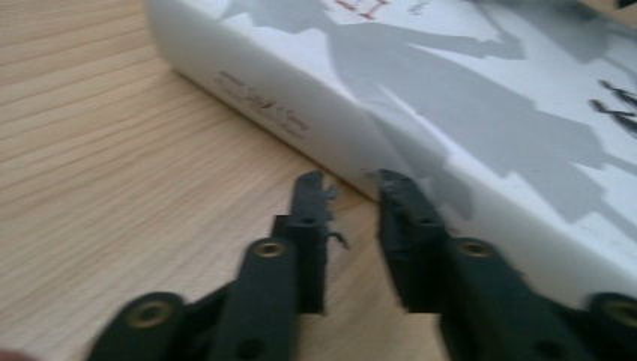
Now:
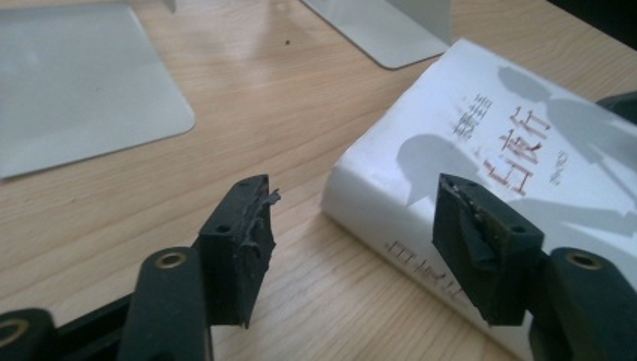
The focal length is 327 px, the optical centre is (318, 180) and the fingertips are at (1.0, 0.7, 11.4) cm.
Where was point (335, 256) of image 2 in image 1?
[177, 108]
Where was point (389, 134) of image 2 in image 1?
out of view
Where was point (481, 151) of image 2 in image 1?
out of view
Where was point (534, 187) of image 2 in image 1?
[386, 14]
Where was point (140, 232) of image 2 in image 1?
out of view
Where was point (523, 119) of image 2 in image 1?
out of view
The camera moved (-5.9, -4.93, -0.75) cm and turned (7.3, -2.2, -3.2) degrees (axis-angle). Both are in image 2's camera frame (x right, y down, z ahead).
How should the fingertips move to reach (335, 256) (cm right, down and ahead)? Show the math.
Match in image 1: (177, 108)
Lens distortion: small
With the camera's turn undone = (177, 108) rotated by (-7.3, 2.2, 3.2) degrees = (197, 144)
Disparity in x = 197 - 335 = -138 px
Pixels from centre = 197 - 318 = -121 px
Depth = (focal length × move right - pixels from centre × move ahead) / disparity = (327 × (-5.9) - (-121) × (-0.75)) / (-138) = (-1929.3 - 90.75) / (-138) = -2020.05 / (-138) = 14.6 cm
Right of the camera = (x - centre x) × depth / focal length = (335 - 318) × 14.6 / 327 = 0.8 cm
Down from the camera = (y - centre y) × depth / focal length = (256 - 180) × 14.6 / 327 = 3.4 cm
From the fingertips = (right, down, depth) - fingertips = (0.8, 3.4, 14.6) - (1.0, 0.7, 11.4) = (-0.2, 2.7, 3.2) cm
Would closing now pinch that exact spot? no
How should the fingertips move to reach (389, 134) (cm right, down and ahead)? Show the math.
Match in image 1: out of view, so can't triangulate
Estimated depth ≈ 14.2 cm
Right of the camera = (x - centre x) × depth / focal length = (389 - 318) × 14.2 / 327 = 3.1 cm
Down from the camera = (y - centre y) × depth / focal length = (134 - 180) × 14.2 / 327 = -2.0 cm
From the fingertips = (right, down, depth) - fingertips = (3.1, -2.0, 14.2) - (1.0, 0.7, 11.4) = (2.1, -2.7, 2.8) cm
Would closing now pinch that exact spot? no
